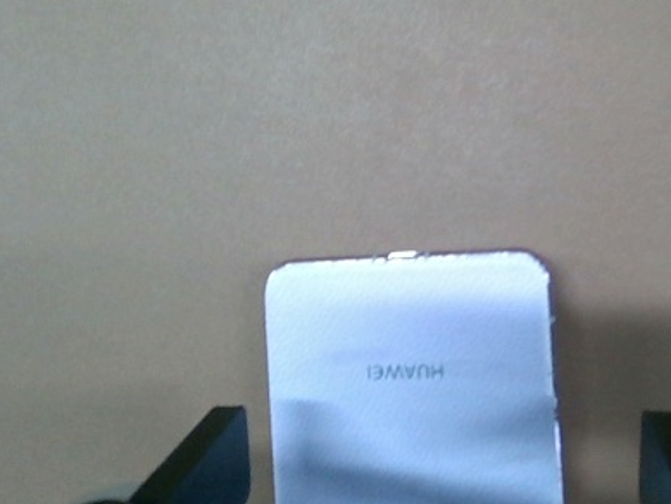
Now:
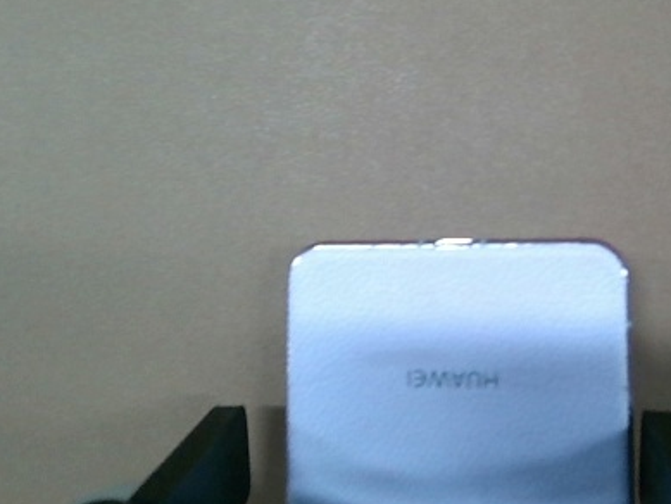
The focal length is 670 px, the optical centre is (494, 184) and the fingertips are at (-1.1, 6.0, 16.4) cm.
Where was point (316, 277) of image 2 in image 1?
[287, 291]
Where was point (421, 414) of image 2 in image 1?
[381, 402]
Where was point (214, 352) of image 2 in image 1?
[207, 354]
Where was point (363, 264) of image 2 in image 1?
[325, 279]
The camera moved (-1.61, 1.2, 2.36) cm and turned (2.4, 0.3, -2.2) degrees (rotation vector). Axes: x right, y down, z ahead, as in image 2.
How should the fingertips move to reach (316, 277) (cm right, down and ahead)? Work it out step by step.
Same point in image 1: (287, 291)
Lens distortion: small
Corrected for the turn = (287, 291) rotated by (-2.4, -0.3, 2.2) degrees = (277, 312)
Parallax in x = 277 - 316 = -39 px
Pixels from centre = 277 - 494 = -217 px
Depth = (focal length × move right - pixels from centre × move ahead) / parallax = (670 × (-1.61) - (-217) × 2.36) / (-39) = (-1078.7 - (-512.12)) / (-39) = -566.58 / (-39) = 14.5 cm
Right of the camera = (x - centre x) × depth / focal length = (316 - 494) × 14.5 / 670 = -3.9 cm
Down from the camera = (y - centre y) × depth / focal length = (277 - 184) × 14.5 / 670 = 2.0 cm
Offset = (right, down, depth) - fingertips = (-3.9, 2.0, 14.5) - (-1.1, 6.0, 16.4) = (-2.8, -4.0, -1.9) cm
If I closed now, would that point be between the fingertips? no
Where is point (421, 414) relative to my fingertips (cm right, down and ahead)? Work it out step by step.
Same point in image 1: (381, 402)
Lens distortion: small
Corrected for the turn = (381, 402) rotated by (-2.4, -0.3, 2.2) degrees = (367, 429)
Parallax in x = 367 - 421 = -54 px
Pixels from centre = 367 - 494 = -127 px
Depth = (focal length × move right - pixels from centre × move ahead) / parallax = (670 × (-1.61) - (-127) × 2.36) / (-54) = (-1078.7 - (-299.72)) / (-54) = -778.98 / (-54) = 14.4 cm
Right of the camera = (x - centre x) × depth / focal length = (421 - 494) × 14.4 / 670 = -1.6 cm
Down from the camera = (y - centre y) × depth / focal length = (414 - 184) × 14.4 / 670 = 4.9 cm
Offset = (right, down, depth) - fingertips = (-1.6, 4.9, 14.4) - (-1.1, 6.0, 16.4) = (-0.5, -1.1, -2.0) cm
If I closed now, would that point be between the fingertips? maybe
